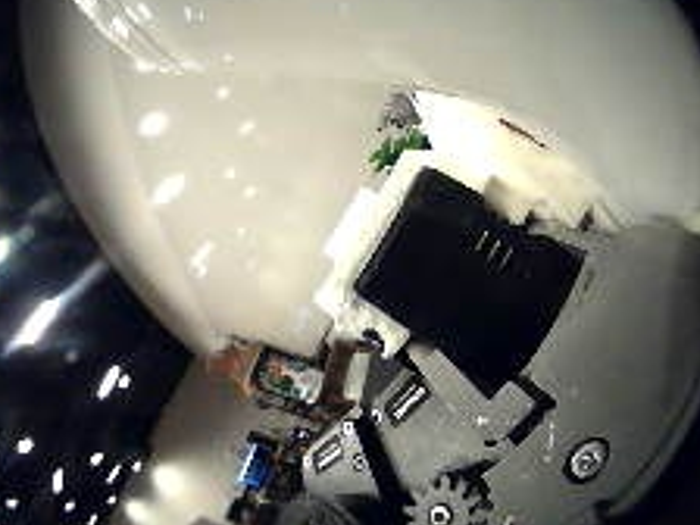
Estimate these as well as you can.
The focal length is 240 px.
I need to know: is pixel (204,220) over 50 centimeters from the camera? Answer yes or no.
Yes.
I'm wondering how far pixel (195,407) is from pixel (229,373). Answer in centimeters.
434.8 centimeters.
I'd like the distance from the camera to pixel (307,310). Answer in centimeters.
149.7 centimeters.
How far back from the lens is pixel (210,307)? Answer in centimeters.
191.0 centimeters.
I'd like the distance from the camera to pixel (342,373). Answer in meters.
1.534 meters.
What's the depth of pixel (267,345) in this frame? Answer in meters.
2.237 meters.
